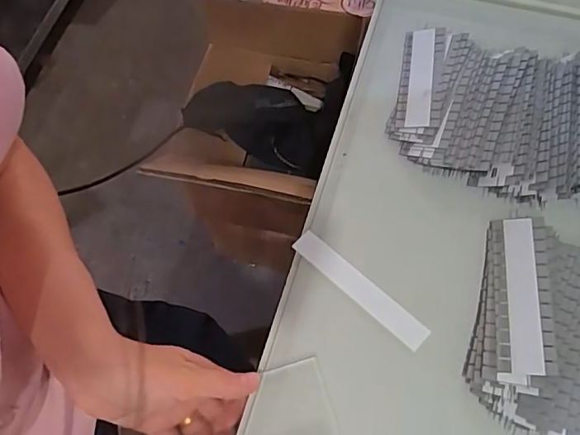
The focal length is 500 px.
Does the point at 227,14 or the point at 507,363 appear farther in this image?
the point at 227,14

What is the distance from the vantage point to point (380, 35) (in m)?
0.511

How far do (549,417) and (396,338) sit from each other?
4.41 inches

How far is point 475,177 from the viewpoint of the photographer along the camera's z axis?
428mm

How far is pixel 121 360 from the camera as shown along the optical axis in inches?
12.83

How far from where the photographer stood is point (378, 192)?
0.447 m

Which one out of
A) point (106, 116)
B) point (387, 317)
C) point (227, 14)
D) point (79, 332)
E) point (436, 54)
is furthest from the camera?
point (106, 116)

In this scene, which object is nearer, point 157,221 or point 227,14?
point 227,14

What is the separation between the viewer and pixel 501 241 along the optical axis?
0.404 metres

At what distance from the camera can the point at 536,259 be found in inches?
15.19

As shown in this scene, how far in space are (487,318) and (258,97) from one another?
0.572m

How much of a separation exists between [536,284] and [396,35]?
0.931 ft

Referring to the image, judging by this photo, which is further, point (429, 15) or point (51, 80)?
point (51, 80)

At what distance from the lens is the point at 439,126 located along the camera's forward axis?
444 millimetres

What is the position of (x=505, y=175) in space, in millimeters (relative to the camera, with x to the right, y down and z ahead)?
(181, -35, 417)

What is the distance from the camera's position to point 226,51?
38.57 inches

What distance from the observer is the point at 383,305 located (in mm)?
390

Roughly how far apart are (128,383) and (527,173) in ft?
1.134

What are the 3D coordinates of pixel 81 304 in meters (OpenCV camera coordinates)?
(-0.148, 0.062, 0.352)

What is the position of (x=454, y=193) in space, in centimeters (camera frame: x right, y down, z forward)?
(14.4, -2.1, 43.3)

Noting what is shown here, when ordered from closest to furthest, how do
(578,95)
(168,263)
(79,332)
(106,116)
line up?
1. (79,332)
2. (578,95)
3. (168,263)
4. (106,116)

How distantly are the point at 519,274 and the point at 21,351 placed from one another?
377mm
